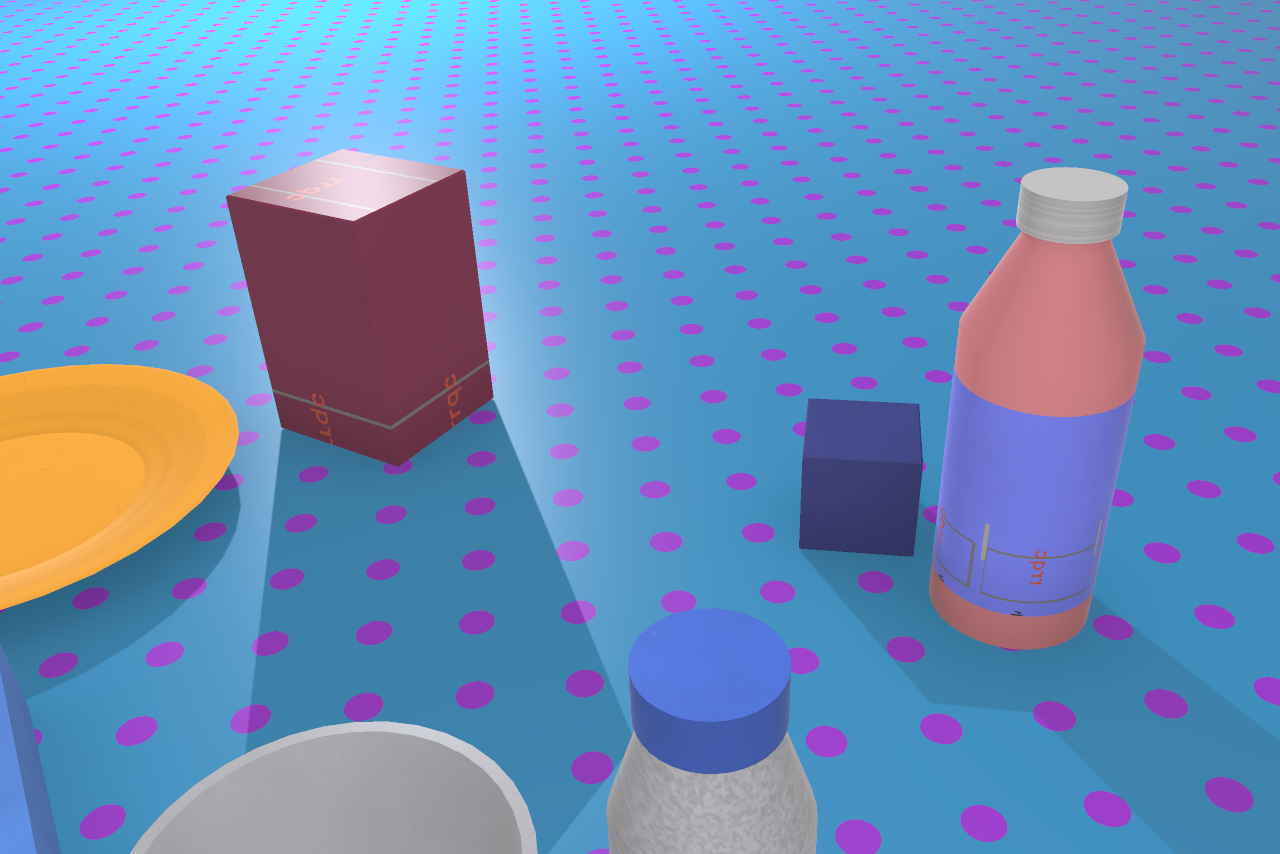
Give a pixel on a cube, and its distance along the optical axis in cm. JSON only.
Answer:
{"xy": [861, 477], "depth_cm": 42.5}

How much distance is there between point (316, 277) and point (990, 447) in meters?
0.283

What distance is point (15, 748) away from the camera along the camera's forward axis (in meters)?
0.321

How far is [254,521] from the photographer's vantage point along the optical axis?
48.0cm

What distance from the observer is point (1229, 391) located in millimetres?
537

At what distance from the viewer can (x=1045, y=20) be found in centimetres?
121.8

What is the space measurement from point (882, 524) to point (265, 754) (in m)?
0.258

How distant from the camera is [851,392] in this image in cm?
55.2

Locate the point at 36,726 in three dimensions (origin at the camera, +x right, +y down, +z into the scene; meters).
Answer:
(-0.204, 0.101, 0.382)

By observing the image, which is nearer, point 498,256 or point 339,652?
point 339,652

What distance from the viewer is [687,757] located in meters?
0.202

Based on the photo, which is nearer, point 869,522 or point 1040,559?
point 1040,559

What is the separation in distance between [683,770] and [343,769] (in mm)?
91

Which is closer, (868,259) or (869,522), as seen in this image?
(869,522)

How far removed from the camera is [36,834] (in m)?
0.301

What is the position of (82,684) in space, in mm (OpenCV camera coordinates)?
(-196, 91, 399)

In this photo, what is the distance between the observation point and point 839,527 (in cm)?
43.8
